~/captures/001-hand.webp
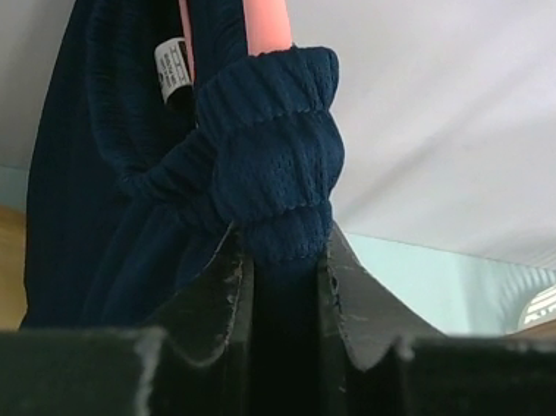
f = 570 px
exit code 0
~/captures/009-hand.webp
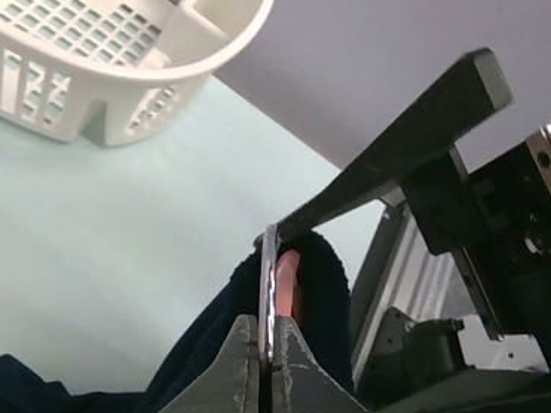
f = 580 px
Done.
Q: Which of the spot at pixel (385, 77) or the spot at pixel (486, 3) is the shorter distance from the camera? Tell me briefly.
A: That would be the spot at pixel (486, 3).
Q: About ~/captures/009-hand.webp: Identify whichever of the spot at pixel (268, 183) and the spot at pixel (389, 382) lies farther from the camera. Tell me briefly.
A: The spot at pixel (268, 183) is farther.
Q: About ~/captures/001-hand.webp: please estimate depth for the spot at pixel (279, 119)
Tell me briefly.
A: The camera is 12.1 cm from the spot at pixel (279, 119).
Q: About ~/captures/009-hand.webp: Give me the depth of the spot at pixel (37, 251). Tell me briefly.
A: The spot at pixel (37, 251) sits about 57.1 cm away.
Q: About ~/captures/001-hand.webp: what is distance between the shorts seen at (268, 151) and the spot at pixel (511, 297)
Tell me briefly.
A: Just about 86.4 cm.
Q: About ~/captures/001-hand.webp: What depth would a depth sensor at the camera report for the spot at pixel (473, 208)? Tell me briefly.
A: Close to 74.5 cm.
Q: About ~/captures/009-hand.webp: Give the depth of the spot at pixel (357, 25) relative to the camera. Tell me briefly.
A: 73.8 cm, roughly.
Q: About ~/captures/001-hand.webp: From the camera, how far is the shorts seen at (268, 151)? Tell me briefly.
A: About 11.8 cm from the camera.
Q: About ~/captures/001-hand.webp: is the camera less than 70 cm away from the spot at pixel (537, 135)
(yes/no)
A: Yes
